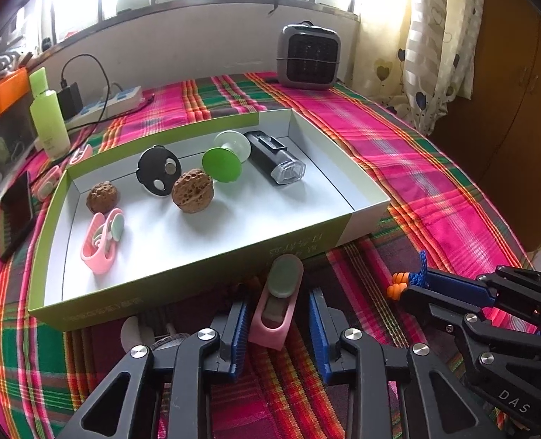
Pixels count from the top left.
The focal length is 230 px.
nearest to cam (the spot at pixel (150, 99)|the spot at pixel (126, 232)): The spot at pixel (126, 232).
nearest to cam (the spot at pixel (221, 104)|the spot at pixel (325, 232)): The spot at pixel (325, 232).
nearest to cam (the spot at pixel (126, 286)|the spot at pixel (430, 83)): The spot at pixel (126, 286).
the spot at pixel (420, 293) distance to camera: 102 millimeters.
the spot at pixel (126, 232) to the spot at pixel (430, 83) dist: 680 millimeters.
